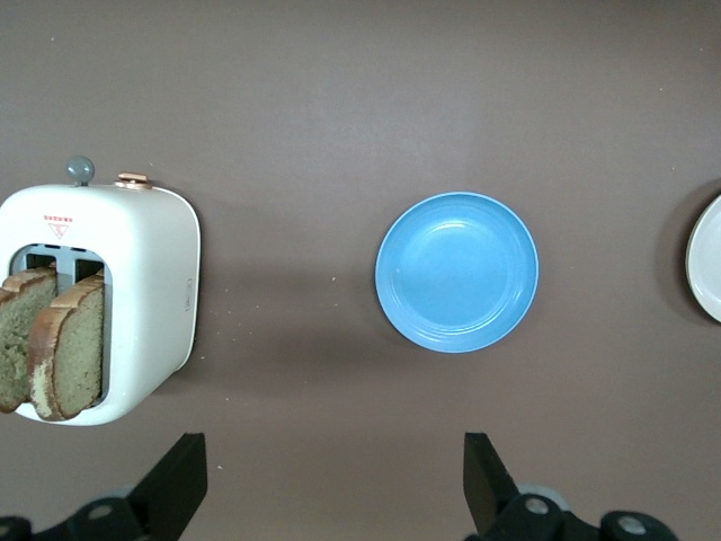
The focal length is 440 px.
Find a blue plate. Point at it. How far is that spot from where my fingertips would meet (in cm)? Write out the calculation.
Where the fingertips would meet: pixel (336, 440), depth ≈ 16.4 cm
Blue plate: pixel (456, 265), depth ≈ 54.5 cm
Ahead = object depth - fingertip depth = 54.5 - 16.4 = 38.1 cm
Right of the fingertips ≈ 12.6 cm
Down from the fingertips ≈ -7.5 cm
Straight-line distance = √(ahead² + right² + down²) = √(38.1² + 12.6² + (-7.5)²) = 40.8 cm
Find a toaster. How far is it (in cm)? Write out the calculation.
Position in the image: (128, 228)
Edges: (90, 185), (122, 415)
Size in pixels = √((122 - 90)² + (415 - 185)²) = 232 px
Actual size ≈ 21.3 cm
Depth = focal length · actual size / size in pixels = 440 · 21.3 / 232 = 40.4 cm
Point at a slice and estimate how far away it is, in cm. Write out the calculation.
Position in the image: (65, 335)
Edges: (65, 291), (65, 418)
Size in pixels = 418 - 291 = 127 px
Actual size ≈ 10.3 cm
Depth = focal length · actual size / size in pixels = 440 · 10.3 / 127 = 35.7 cm
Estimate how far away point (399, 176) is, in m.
0.532
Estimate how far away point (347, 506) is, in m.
0.607
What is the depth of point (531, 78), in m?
0.516
